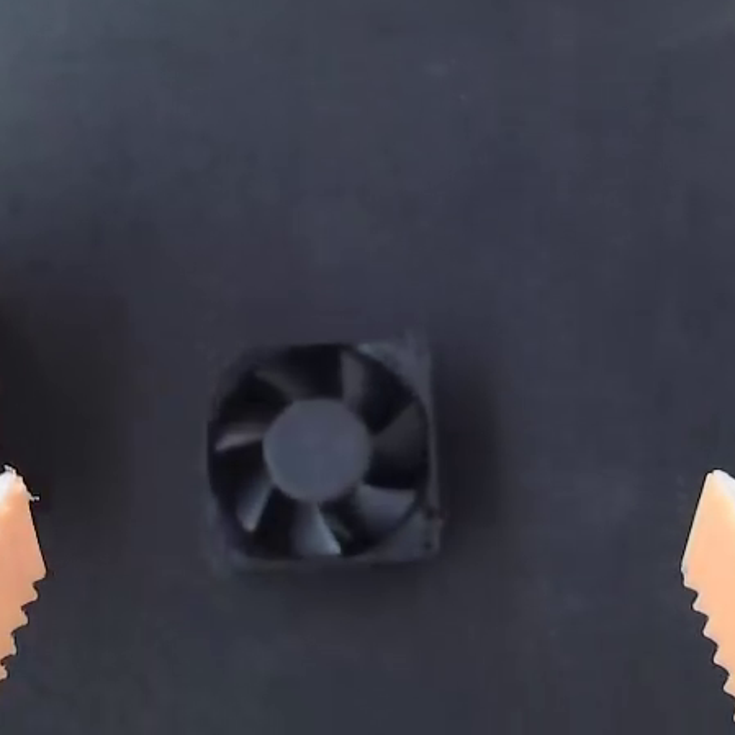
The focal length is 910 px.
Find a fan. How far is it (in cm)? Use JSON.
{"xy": [321, 449], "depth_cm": 35.8}
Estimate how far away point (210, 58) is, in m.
0.459
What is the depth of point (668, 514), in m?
0.373
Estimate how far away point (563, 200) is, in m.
0.420
